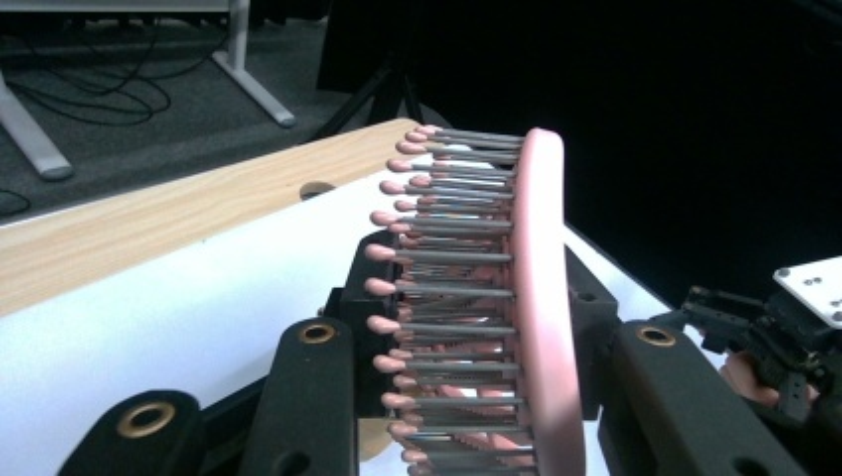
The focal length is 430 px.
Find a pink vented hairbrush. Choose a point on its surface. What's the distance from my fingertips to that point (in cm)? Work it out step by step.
Where the fingertips would meet: at (457, 266), depth ~ 11.4 cm
Pink vented hairbrush: at (481, 361), depth ~ 7.4 cm
Forward = object depth - fingertip depth = 7.4 - 11.4 = -4.0 cm
Right of the fingertips ~ 0.1 cm
Down from the fingertips ~ 1.4 cm
Total distance = sqrt(forward**2 + right**2 + down**2) = sqrt((-4.0)**2 + 0.1**2 + 1.4**2) = 4.2 cm
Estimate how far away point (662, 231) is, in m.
1.155
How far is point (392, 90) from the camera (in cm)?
161.9
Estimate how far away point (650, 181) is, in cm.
114.0
